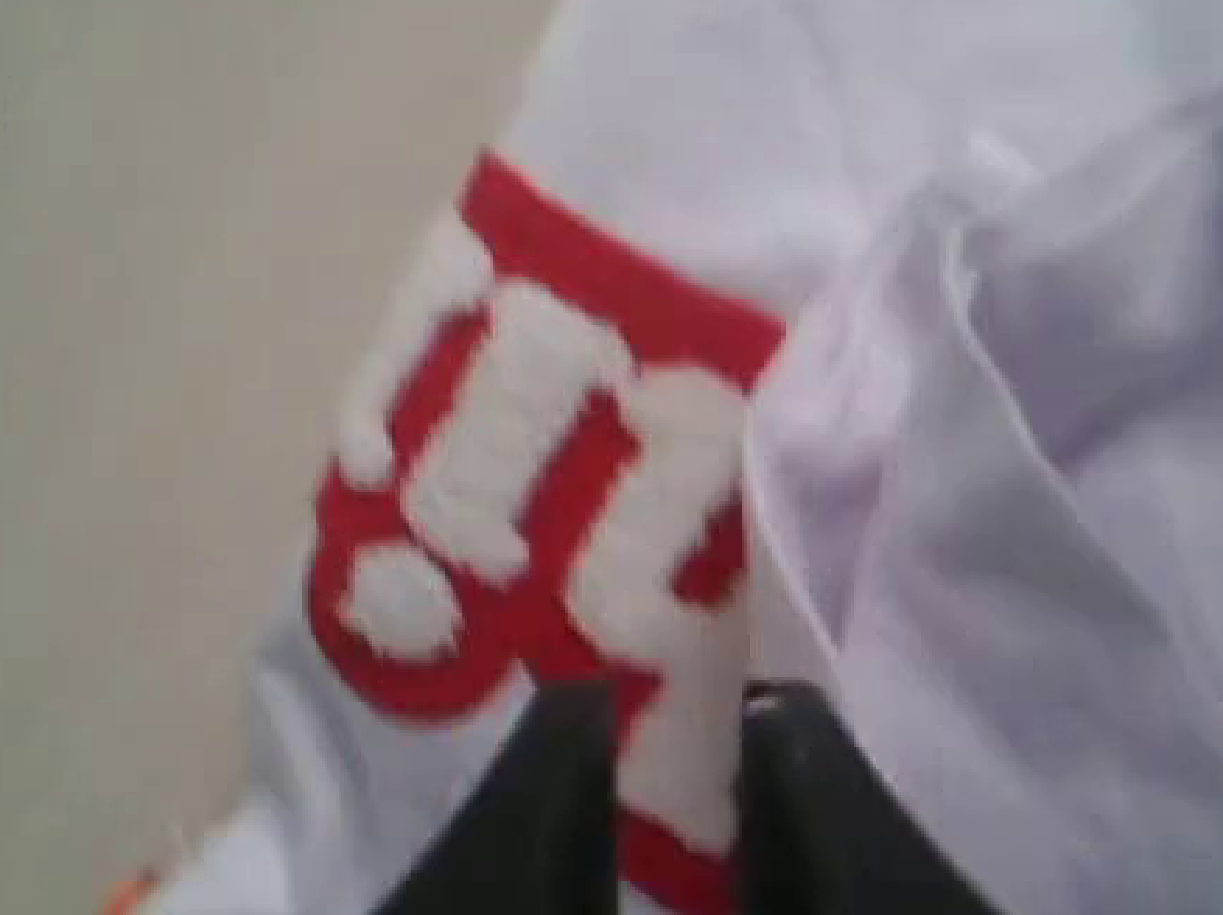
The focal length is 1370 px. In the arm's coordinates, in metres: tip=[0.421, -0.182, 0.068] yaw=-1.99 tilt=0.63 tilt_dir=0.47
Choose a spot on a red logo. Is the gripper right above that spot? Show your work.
Red logo: at (521, 482)
Spot straight below the gripper: (987, 654)
Error right in the picture ≈ -0.060 m
Error up in the picture ≈ 0.024 m
Picture right, in the arm's axes = (cos(yaw), sin(yaw)) = (cos(-1.99), sin(-1.99)) = (-0.407, -0.913)
Picture up, in the arm's axes = (-sin(yaw), cos(yaw)) = (0.913, -0.407)
Move = error right × picture right + error up × picture up = -0.060 × (-0.407, -0.913) + 0.024 × (0.913, -0.407) = (0.046, 0.045) m
New position = tip + move = (0.421, -0.182) + (0.046, 0.045) = (0.467, -0.137) m
Distance to move = √(0.046² + 0.045²) = 0.064 m
Lined up (within 0.02 m)? 0.064 ≥ 0.02, so no
